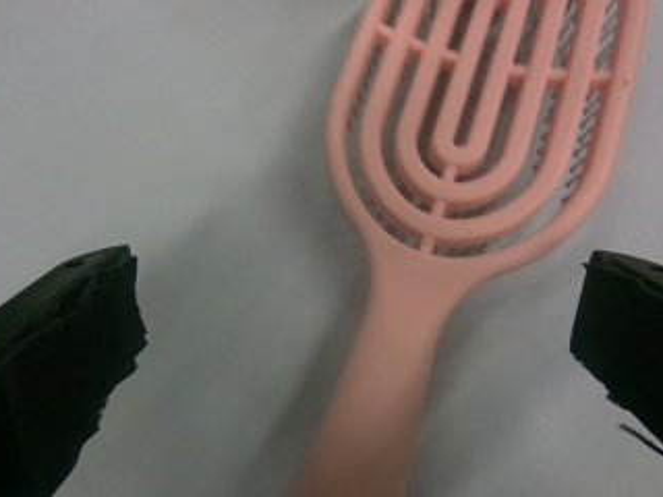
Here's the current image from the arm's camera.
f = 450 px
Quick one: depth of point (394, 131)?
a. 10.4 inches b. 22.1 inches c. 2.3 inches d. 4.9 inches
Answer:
d.
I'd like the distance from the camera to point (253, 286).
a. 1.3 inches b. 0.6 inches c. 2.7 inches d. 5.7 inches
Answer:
d.
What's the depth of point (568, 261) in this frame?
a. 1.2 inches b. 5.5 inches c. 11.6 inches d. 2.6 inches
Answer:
b.
